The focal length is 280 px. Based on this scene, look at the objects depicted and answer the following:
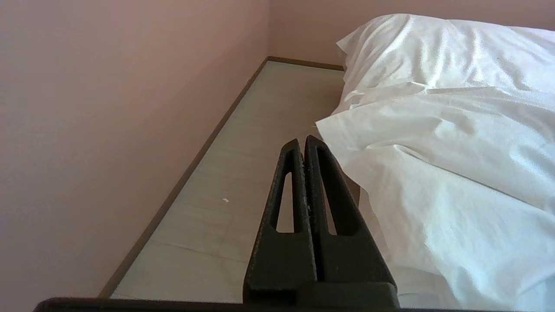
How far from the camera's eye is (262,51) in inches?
85.95

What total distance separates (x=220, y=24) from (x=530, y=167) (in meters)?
1.326

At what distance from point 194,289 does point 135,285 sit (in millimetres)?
190

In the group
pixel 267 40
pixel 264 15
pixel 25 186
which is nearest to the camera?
pixel 25 186

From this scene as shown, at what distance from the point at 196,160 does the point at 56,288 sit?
2.459ft

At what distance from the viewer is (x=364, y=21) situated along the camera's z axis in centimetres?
213.7

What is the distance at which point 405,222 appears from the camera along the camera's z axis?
1.314 feet

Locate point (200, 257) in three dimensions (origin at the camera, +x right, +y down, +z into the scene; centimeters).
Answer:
(-27.4, 34.3, 99.7)

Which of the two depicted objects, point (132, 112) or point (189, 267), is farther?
point (189, 267)

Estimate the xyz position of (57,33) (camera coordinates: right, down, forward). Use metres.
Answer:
(-0.451, -0.261, 0.576)

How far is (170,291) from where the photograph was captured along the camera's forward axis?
2.962 ft

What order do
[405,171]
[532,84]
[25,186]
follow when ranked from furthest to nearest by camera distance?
[532,84], [25,186], [405,171]

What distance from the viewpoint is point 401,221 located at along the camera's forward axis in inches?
15.97

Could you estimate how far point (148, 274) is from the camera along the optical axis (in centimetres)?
93.8

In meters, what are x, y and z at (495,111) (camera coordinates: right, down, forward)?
(0.349, -0.079, 0.451)

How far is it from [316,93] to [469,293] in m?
1.775

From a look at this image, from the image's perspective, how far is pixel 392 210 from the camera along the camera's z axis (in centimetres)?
42.6

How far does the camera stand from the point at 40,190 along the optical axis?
23.56 inches

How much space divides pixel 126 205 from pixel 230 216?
389mm

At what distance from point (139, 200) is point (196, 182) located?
0.335 m

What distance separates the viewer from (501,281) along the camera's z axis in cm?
33.8

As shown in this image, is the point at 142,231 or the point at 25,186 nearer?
the point at 25,186

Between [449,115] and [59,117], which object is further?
[59,117]
